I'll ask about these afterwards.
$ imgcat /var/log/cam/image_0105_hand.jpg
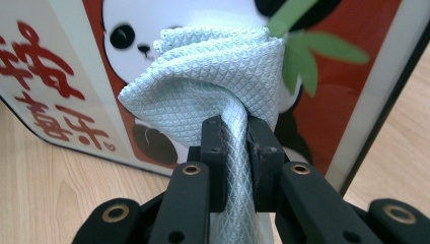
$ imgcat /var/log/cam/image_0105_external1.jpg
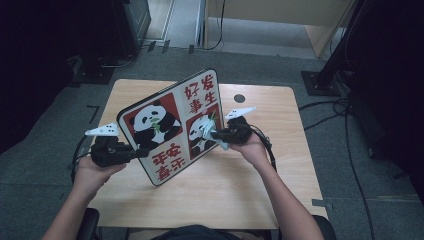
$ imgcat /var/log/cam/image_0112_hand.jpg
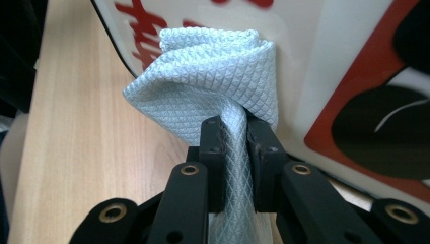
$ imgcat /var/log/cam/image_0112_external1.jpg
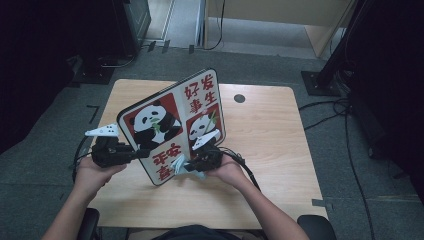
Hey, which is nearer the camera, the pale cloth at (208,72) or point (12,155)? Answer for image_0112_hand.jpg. pale cloth at (208,72)
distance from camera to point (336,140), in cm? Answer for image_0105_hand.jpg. 10.8
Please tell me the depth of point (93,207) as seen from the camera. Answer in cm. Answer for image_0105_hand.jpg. 19.9
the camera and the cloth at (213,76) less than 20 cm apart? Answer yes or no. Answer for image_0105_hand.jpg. yes
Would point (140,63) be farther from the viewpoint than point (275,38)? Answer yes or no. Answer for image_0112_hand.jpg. yes
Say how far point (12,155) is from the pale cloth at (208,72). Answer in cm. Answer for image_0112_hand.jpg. 22.7
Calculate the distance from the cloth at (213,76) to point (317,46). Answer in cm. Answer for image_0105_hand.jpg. 4.1
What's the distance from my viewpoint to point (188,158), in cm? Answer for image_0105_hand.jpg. 8.5
